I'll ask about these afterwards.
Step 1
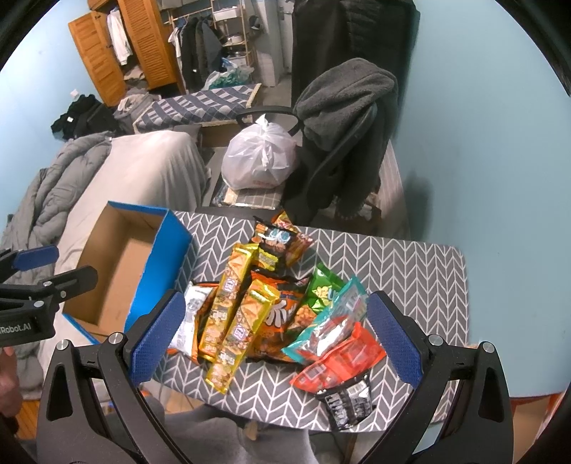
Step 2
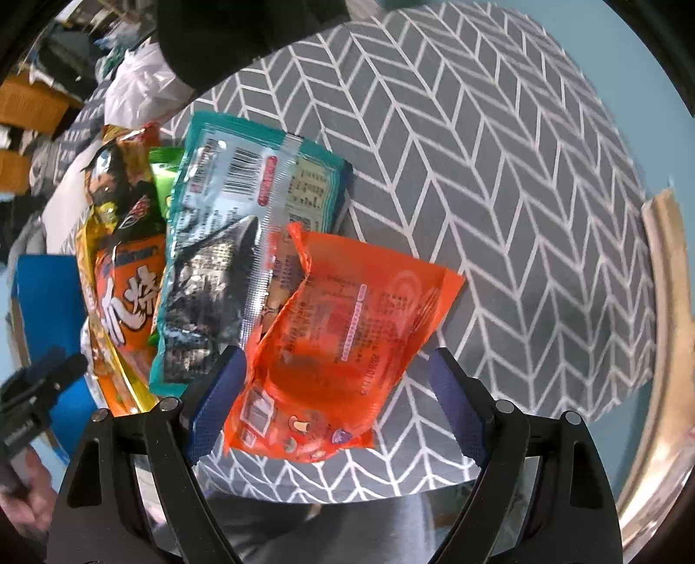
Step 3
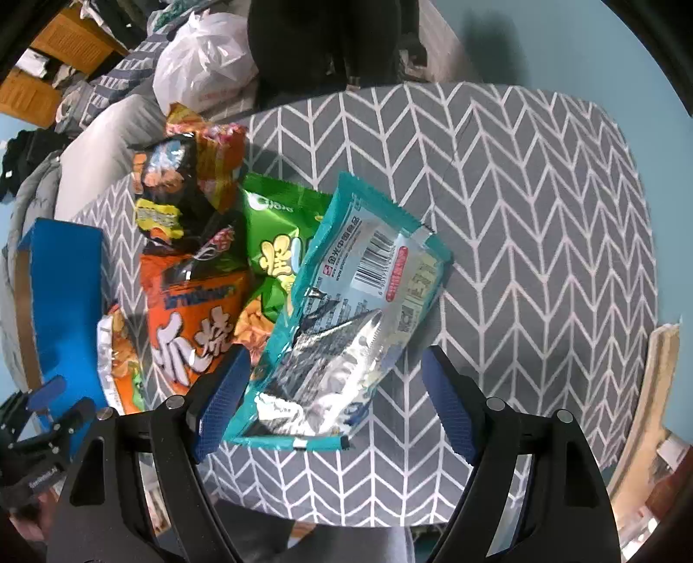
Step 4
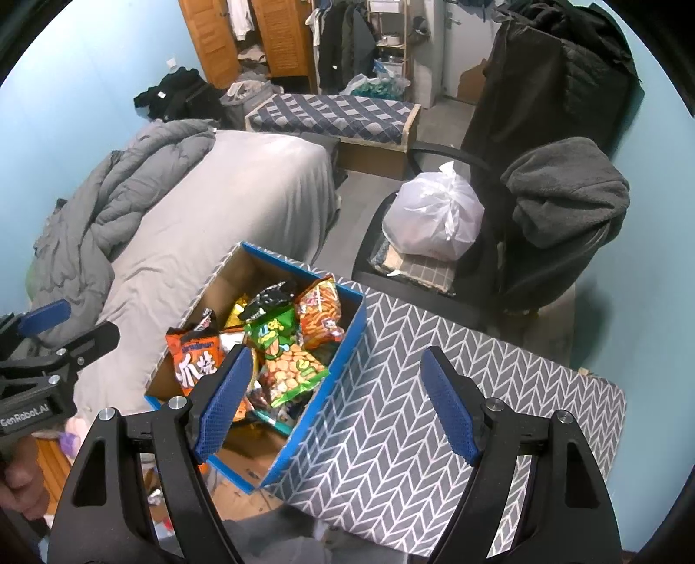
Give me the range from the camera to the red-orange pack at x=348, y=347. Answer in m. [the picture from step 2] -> 0.128
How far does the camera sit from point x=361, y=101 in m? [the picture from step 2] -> 0.162
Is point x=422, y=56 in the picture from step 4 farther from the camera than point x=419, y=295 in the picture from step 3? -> Yep
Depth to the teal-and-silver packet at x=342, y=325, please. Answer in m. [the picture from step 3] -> 0.118
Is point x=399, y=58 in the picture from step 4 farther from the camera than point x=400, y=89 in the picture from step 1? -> Yep
